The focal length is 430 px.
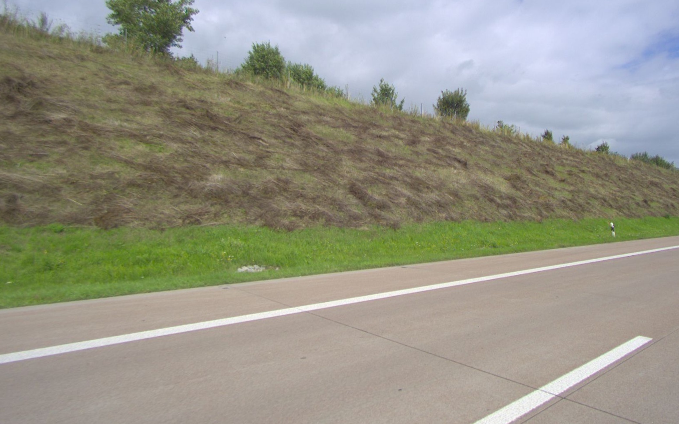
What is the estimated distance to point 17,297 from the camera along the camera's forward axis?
7.16 m

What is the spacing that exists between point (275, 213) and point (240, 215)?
137 centimetres

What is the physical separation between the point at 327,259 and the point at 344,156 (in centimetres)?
1041

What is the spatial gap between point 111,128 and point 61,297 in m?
11.1

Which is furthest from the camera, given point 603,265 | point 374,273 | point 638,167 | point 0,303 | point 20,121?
point 638,167

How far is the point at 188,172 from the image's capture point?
52.6 ft

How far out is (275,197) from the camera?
16974mm

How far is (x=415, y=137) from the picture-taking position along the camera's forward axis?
3043cm

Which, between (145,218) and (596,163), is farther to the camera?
(596,163)

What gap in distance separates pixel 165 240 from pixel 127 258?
1463 millimetres

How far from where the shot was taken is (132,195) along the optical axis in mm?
13887

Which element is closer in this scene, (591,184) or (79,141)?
(79,141)

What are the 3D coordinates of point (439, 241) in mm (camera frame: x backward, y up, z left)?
(-17661, -1167, -4158)

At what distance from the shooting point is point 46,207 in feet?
39.7

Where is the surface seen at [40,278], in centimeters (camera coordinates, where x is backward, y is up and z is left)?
(-942, -135, 625)

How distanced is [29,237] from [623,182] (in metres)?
53.2

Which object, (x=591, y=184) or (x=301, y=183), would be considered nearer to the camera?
(x=301, y=183)

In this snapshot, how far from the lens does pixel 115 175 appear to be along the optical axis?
14309 mm

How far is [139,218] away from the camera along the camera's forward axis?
13.1 m

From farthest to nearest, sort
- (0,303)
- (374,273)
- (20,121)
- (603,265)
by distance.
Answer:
1. (20,121)
2. (603,265)
3. (374,273)
4. (0,303)

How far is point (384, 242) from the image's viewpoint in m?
16.8

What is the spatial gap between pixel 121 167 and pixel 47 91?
544 centimetres

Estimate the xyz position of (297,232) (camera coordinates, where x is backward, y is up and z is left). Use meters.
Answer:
(-15.47, -0.68, 1.47)
